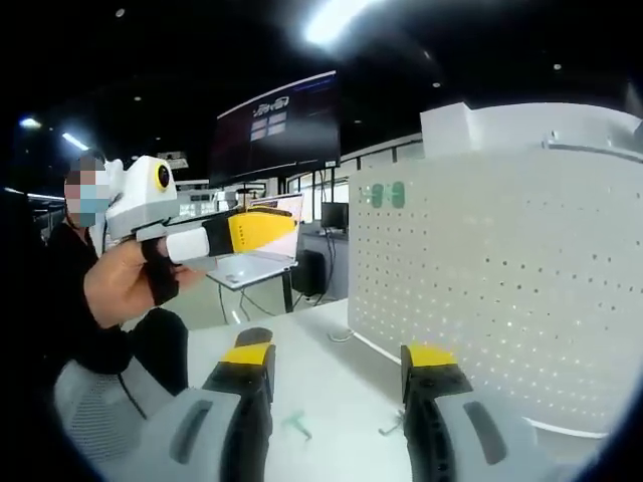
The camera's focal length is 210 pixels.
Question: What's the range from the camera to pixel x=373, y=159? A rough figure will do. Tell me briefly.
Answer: Around 425 centimetres.

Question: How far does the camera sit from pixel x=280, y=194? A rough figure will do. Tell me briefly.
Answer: Somewhere near 81 centimetres.

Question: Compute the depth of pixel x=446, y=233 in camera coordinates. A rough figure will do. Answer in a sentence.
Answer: The depth is 27 centimetres.

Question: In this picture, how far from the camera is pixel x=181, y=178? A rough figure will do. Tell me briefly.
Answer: About 461 centimetres.

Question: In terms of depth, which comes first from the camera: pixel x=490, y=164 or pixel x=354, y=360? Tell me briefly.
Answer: Looks like pixel x=490, y=164.

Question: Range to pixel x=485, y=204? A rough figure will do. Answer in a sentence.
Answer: Pixel x=485, y=204 sits about 22 centimetres away.

